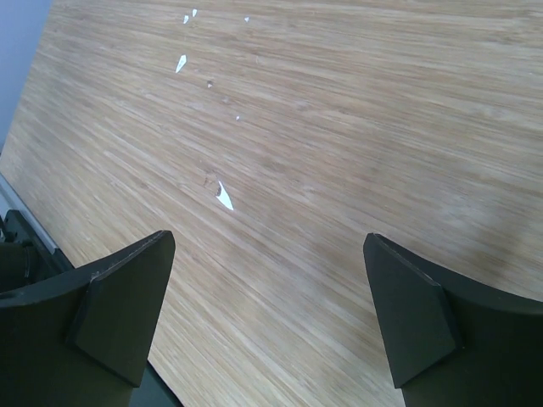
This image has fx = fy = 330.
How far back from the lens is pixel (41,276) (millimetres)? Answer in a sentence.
The distance from the camera to pixel (41,276) comes out to 346 millimetres.
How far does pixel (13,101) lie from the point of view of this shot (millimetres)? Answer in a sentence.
The camera is separated from pixel (13,101) by 551 millimetres.
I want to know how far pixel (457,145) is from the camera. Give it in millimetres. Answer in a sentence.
Pixel (457,145) sits 155 millimetres from the camera.
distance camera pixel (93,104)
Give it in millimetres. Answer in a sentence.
The distance from the camera to pixel (93,104) is 358 millimetres.
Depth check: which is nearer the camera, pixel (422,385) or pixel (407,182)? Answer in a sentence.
Between pixel (422,385) and pixel (407,182), the one more in the foreground is pixel (422,385).
